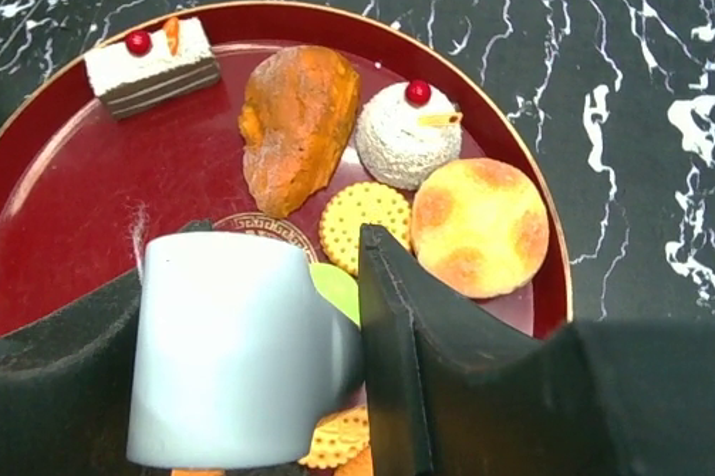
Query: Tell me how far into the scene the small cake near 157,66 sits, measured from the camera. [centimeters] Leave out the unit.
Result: 31.8
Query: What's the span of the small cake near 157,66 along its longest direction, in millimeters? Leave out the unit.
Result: 64
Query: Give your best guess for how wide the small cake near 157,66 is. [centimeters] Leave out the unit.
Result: 4.1
